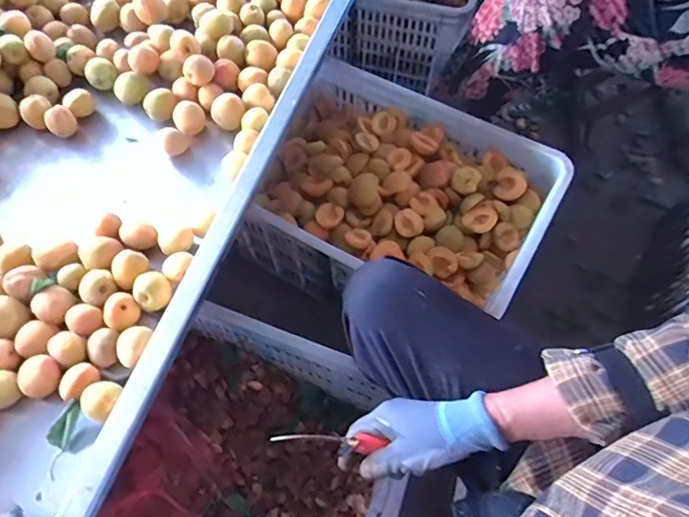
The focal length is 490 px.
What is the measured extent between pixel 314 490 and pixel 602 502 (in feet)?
1.885

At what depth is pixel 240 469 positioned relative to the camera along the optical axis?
0.789 metres

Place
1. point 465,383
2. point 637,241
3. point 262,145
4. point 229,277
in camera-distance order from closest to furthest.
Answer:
point 465,383 → point 262,145 → point 229,277 → point 637,241

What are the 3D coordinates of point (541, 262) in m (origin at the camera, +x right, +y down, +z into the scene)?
(0.410, 0.009, 1.049)

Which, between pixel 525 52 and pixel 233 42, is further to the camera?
pixel 525 52

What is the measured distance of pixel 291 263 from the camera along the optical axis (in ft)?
3.141

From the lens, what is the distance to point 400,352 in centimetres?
51.2

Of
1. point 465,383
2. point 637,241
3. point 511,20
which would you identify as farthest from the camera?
point 637,241

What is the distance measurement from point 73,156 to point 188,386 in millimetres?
403

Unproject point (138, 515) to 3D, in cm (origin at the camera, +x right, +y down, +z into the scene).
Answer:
(-29.3, 36.4, 67.3)

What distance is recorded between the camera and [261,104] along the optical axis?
665mm

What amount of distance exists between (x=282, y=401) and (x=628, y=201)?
94.9 centimetres

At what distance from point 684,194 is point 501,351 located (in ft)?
3.299

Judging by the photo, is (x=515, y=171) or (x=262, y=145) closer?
(x=262, y=145)

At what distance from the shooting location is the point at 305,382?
2.826ft

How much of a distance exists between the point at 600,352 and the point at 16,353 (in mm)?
595

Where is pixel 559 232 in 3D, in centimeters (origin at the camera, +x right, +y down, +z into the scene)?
(47.8, -5.9, 112.2)

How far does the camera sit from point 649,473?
31.2 centimetres

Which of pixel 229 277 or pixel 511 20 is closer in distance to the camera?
pixel 511 20

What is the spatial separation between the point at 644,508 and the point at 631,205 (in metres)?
1.095

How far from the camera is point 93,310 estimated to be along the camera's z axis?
0.530 meters

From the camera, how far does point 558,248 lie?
1.087 meters

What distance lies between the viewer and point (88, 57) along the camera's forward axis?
713 millimetres
